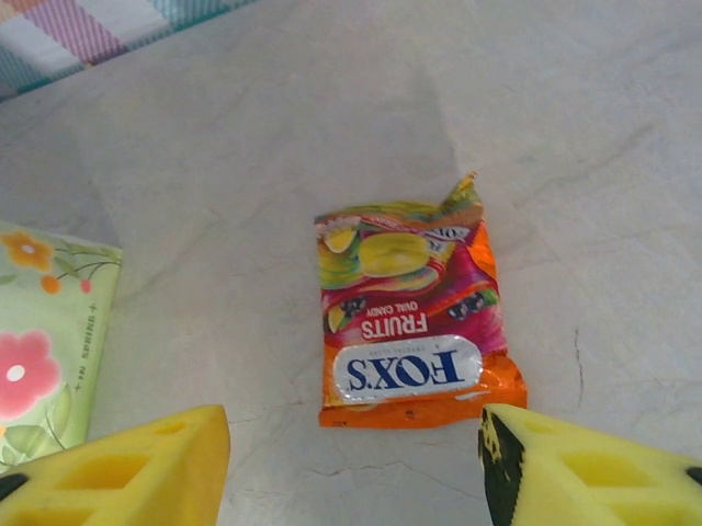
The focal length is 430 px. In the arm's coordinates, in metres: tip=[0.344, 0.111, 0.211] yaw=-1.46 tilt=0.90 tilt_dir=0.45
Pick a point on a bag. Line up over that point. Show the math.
Bag: at (415, 344)
Where the gripper would land: (477, 428)
Offset right in the image ≈ -0.027 m
Offset up in the image ≈ 0.047 m
Image right, in the arm's axes = (cos(yaw), sin(yaw)) = (cos(-1.46), sin(-1.46)) = (0.111, -0.994)
Image up, in the arm's axes = (-sin(yaw), cos(yaw)) = (0.994, 0.111)
Move = offset right · image right + offset up · image up = -0.027 · (0.111, -0.994) + 0.047 · (0.994, 0.111) = (0.044, 0.032) m
Goal = tip + move = (0.344, 0.111) + (0.044, 0.032) = (0.388, 0.143) m
Length of the move = √(0.044² + 0.032²) = 0.054 m
Already lined up (within 0.02 m)? 0.054 ≥ 0.02, so no
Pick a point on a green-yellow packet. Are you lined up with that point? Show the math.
Green-yellow packet: at (57, 278)
Where the gripper would land: (477, 428)
Offset right in the image ≈ -0.324 m
Offset up in the image ≈ 0.122 m
Image right, in the arm's axes = (cos(yaw), sin(yaw)) = (cos(-1.46), sin(-1.46)) = (0.111, -0.994)
Image up, in the arm's axes = (-sin(yaw), cos(yaw)) = (0.994, 0.111)
Move = offset right · image right + offset up · image up = -0.324 · (0.111, -0.994) + 0.122 · (0.994, 0.111) = (0.085, 0.336) m
Goal = tip + move = (0.344, 0.111) + (0.085, 0.336) = (0.429, 0.447) m
Length of the move = √(0.085² + 0.336²) = 0.347 m
Lined up (within 0.02 m)? 0.347 ≥ 0.02, so no
